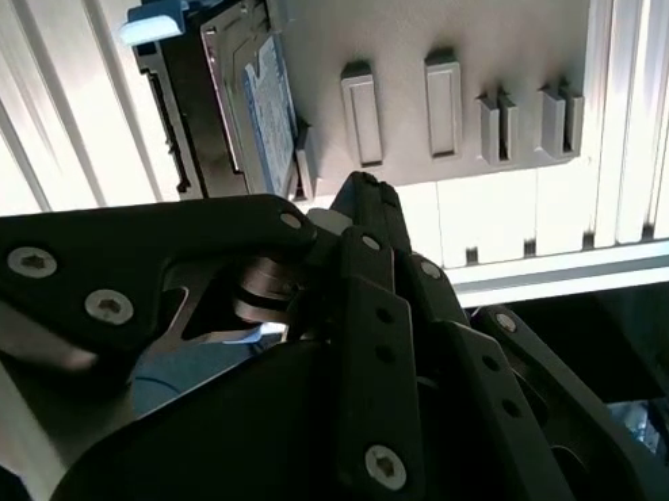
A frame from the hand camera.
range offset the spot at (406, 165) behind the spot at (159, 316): 25.0 cm
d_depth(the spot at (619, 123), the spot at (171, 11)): 17.9 cm
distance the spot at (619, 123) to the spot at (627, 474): 28.9 cm
